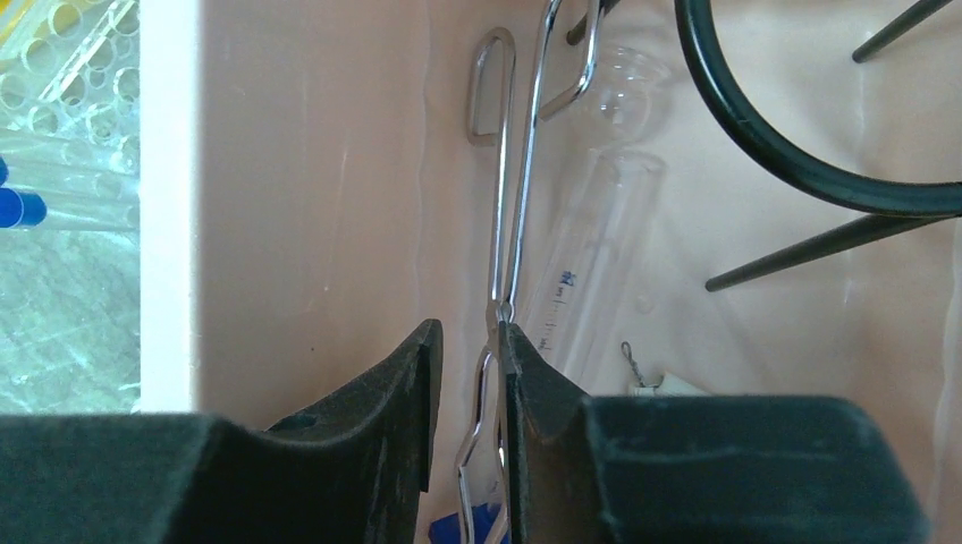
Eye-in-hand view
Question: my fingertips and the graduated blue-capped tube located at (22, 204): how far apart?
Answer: ~146 millimetres

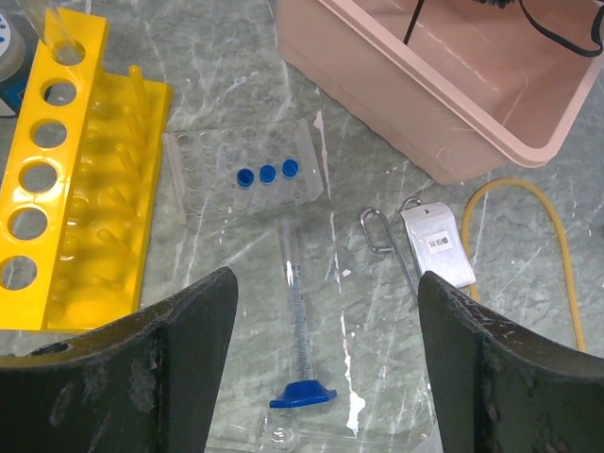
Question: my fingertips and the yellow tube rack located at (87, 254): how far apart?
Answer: ~276 millimetres

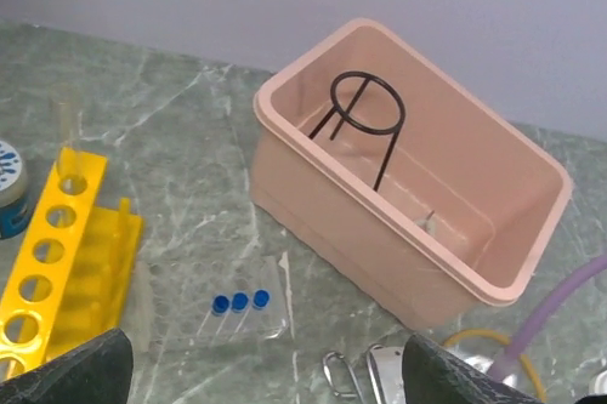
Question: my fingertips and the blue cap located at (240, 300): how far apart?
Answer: ~285 millimetres

